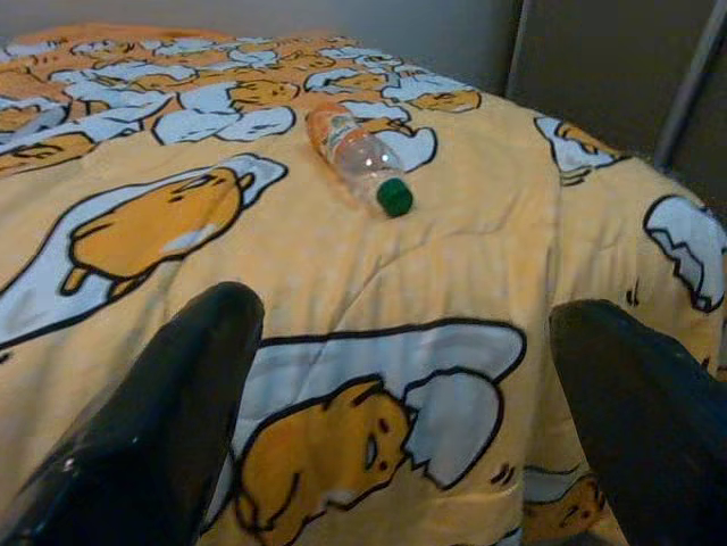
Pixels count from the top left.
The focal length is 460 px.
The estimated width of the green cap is 0.027 m.
